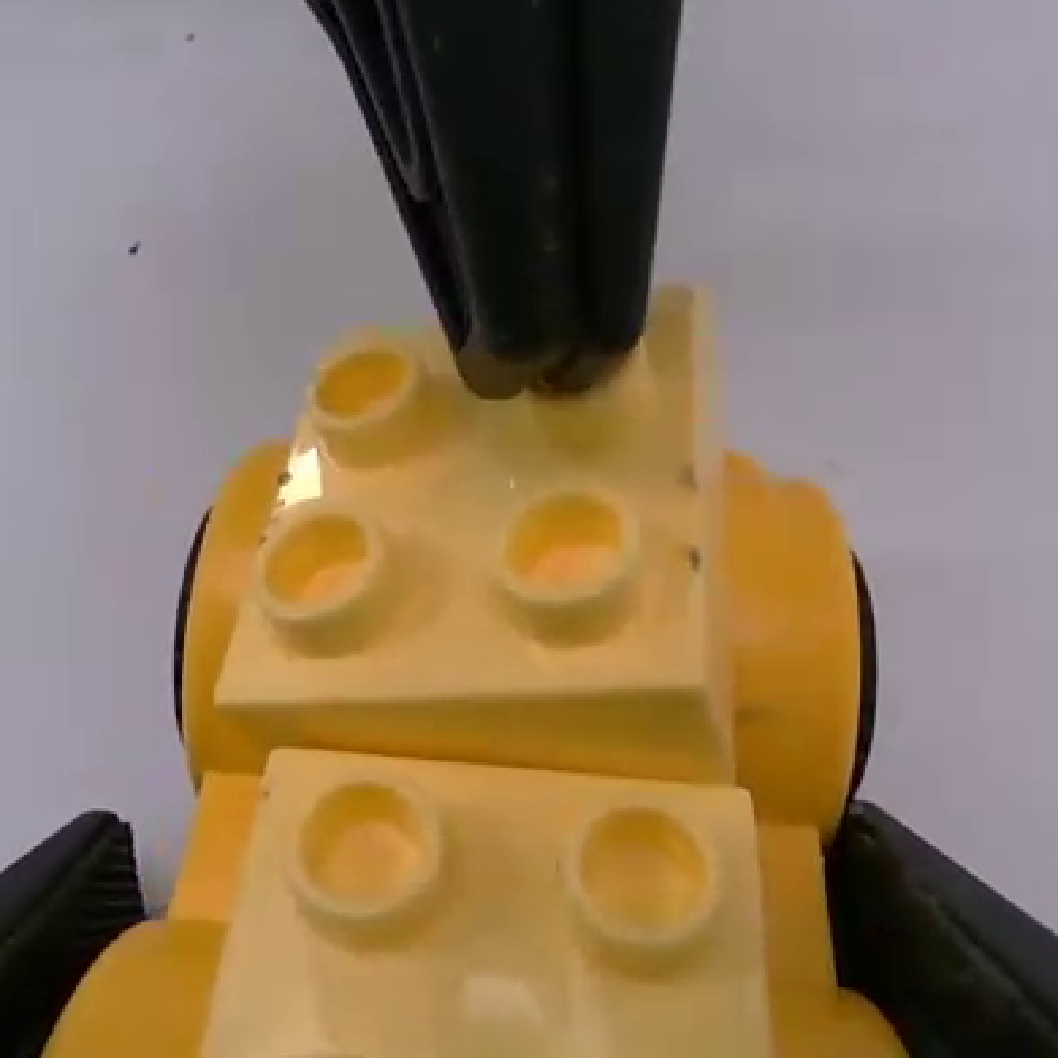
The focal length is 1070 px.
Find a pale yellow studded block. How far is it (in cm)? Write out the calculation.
Location: (481, 587)
Edges: (261, 549), (717, 533)
Span in pixels = sqrt((717 - 261)**2 + (549 - 533)**2) = 456 px
Physical span ~ 3.3 cm
Depth = focal length * physical span / span in pixels = 1070 * 3.3 / 456 = 7.7 cm
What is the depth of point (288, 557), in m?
0.08
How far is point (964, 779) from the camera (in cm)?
11.0
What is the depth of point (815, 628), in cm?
8.4
